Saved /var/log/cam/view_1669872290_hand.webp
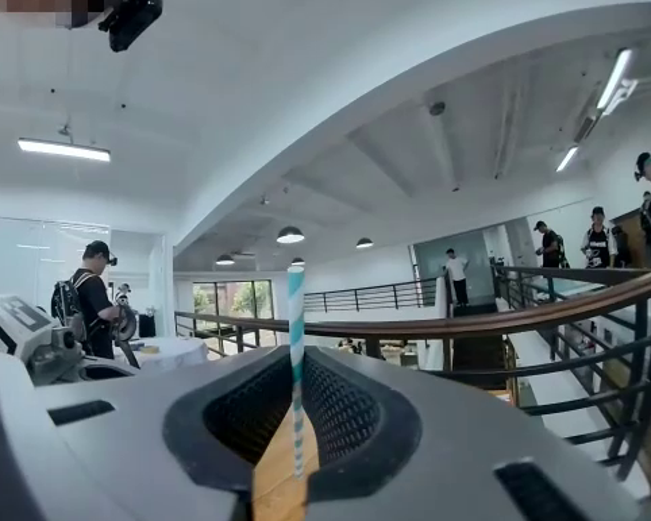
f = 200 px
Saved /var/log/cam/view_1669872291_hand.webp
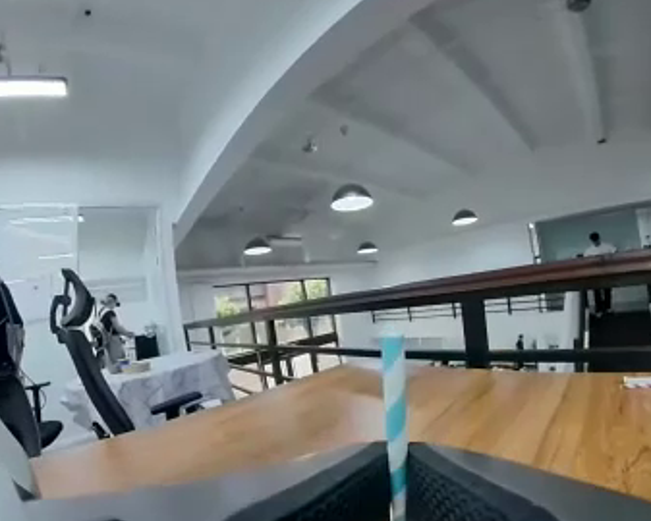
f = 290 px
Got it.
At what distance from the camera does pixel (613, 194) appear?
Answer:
4.02 metres
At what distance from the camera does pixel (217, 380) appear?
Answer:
1.72 metres
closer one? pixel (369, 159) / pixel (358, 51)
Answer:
pixel (358, 51)
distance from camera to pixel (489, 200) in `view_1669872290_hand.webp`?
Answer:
5.16 metres
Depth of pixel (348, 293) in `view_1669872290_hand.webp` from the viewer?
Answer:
7.57 metres
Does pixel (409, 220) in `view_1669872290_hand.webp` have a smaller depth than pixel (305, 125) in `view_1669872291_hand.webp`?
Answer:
no
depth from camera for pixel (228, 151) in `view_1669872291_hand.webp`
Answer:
2.26 metres
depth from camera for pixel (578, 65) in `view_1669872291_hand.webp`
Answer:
2.61 metres
